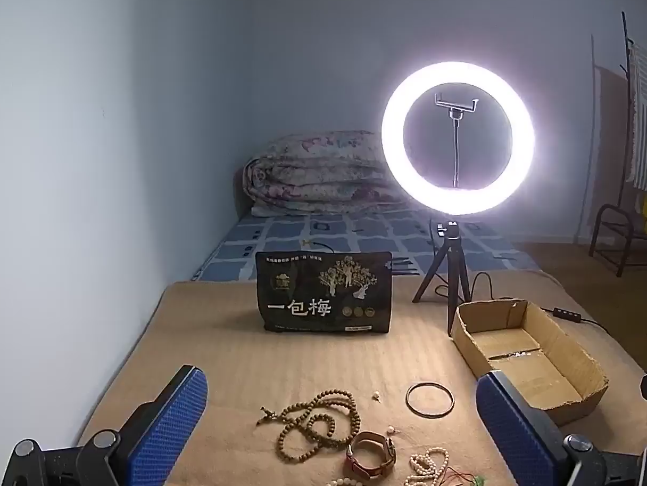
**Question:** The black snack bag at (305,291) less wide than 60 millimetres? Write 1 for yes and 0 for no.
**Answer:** 0

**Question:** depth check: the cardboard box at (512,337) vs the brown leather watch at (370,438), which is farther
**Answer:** the cardboard box

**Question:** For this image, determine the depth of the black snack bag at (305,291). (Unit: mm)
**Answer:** 567 millimetres

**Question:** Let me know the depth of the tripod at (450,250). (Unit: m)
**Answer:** 0.568 metres

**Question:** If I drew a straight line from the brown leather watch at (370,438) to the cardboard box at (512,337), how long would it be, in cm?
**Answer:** 34.2 centimetres

